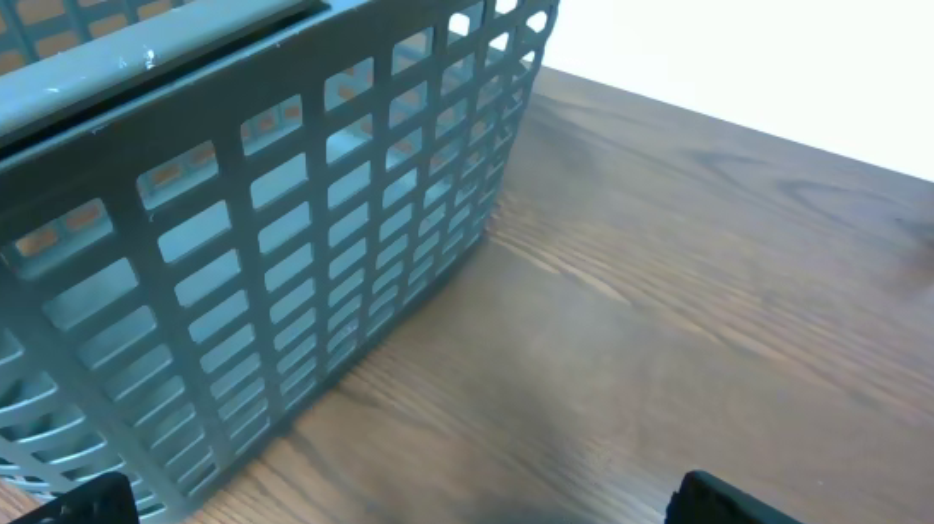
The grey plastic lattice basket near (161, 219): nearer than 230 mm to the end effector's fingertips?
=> yes
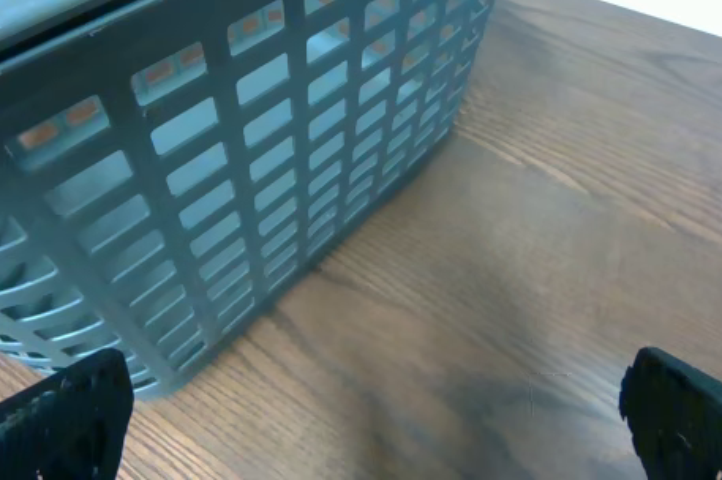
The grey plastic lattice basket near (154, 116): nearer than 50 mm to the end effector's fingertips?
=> no
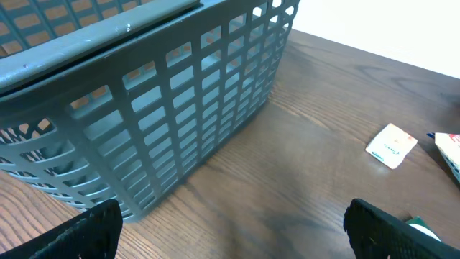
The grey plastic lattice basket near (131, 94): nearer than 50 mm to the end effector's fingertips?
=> no
